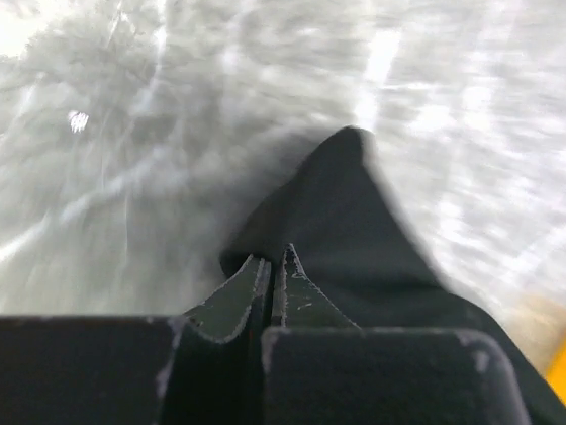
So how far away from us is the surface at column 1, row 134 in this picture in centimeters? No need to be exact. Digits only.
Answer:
15
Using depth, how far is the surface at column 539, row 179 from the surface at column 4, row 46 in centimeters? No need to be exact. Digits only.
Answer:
40
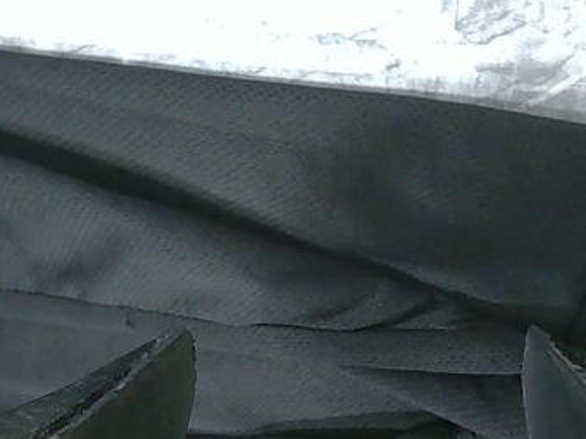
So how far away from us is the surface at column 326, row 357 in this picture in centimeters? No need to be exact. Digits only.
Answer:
18
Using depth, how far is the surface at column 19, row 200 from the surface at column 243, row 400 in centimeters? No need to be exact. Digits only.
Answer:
8
